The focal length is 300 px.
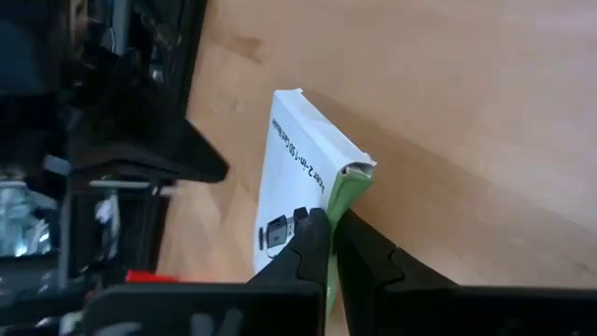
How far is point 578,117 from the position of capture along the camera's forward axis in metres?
0.082

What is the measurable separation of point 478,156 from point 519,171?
0.013 metres

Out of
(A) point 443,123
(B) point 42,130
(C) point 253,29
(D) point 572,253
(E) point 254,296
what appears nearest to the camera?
(E) point 254,296

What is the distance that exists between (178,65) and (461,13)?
36.5 cm

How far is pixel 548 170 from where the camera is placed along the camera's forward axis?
8.7 cm

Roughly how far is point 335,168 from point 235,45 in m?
0.234

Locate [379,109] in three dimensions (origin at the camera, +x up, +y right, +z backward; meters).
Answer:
(0.028, 0.036, -0.139)

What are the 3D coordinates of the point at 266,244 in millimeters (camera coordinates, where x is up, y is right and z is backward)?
(-38, -18, -158)

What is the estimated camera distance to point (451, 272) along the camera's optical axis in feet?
0.355

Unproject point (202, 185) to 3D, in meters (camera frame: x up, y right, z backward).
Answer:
(-0.016, -0.111, -0.340)

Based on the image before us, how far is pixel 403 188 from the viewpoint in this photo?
127 millimetres

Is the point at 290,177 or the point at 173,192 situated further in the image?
the point at 173,192

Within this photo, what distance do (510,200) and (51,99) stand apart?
176 mm

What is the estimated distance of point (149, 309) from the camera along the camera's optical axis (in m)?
0.036

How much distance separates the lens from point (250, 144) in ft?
0.808

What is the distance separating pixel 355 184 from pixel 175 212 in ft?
1.306

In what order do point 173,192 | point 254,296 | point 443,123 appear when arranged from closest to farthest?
point 254,296 < point 443,123 < point 173,192

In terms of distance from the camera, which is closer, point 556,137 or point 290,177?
point 556,137

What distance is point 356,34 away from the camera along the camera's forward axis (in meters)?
0.154

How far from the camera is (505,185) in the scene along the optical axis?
96 millimetres

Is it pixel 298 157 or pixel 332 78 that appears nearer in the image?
pixel 298 157

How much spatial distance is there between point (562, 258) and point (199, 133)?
0.169m

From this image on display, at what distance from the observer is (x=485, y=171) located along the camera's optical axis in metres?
0.101
